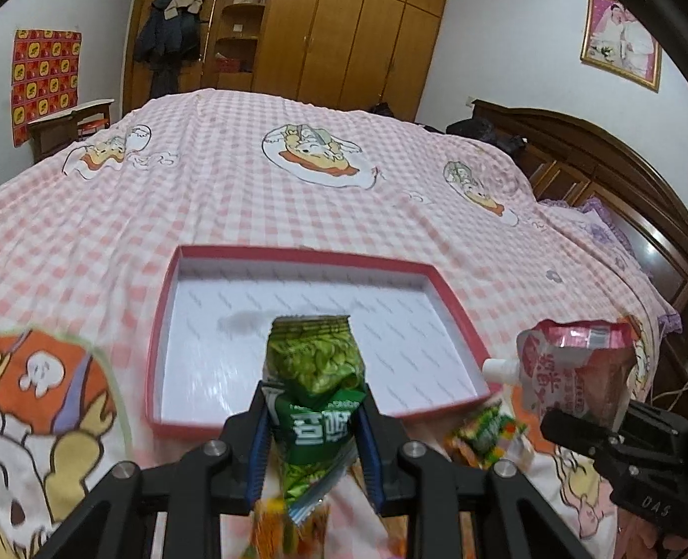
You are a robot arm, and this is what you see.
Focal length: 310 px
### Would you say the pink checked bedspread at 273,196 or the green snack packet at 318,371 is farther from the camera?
My answer is the pink checked bedspread.

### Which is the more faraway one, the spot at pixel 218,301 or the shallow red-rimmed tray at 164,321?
The spot at pixel 218,301, it's more distant.

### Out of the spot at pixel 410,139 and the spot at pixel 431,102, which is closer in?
The spot at pixel 410,139, I think.

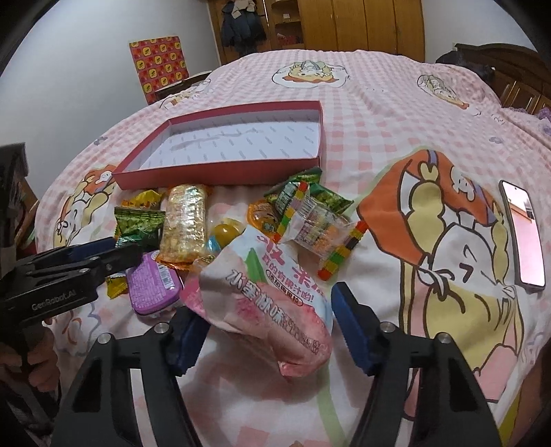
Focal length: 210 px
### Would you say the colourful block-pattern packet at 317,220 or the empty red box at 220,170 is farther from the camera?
My answer is the empty red box.

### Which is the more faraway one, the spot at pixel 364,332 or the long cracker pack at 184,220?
The long cracker pack at 184,220, it's more distant.

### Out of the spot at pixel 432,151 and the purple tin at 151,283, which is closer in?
The purple tin at 151,283, I think.

